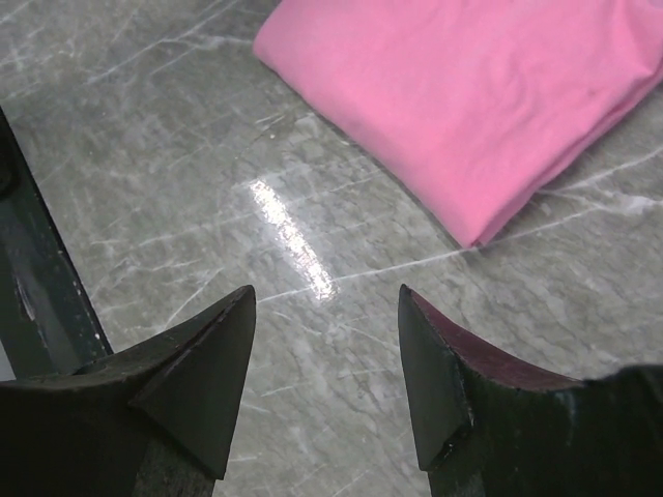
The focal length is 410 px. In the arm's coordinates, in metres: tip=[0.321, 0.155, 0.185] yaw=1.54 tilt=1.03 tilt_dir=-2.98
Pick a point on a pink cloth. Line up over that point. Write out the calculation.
Pink cloth: at (474, 97)
Where the gripper would land: (405, 296)
Error right in the picture ≈ 0.056 m
Error up in the picture ≈ 0.134 m
Picture right, in the arm's axes = (cos(yaw), sin(yaw)) = (cos(1.54), sin(1.54)) = (0.031, 1.000)
Picture up, in the arm's axes = (-sin(yaw), cos(yaw)) = (-1.000, 0.031)
Move = error right · picture right + error up · picture up = 0.056 · (0.031, 1.000) + 0.134 · (-1.000, 0.031) = (-0.132, 0.060) m
Target = tip + move = (0.321, 0.155) + (-0.132, 0.060) = (0.189, 0.215) m
Length of the move = √((-0.132)² + 0.060²) = 0.145 m
Lined up already (within 0.02 m)? 0.145 ≥ 0.02, so no
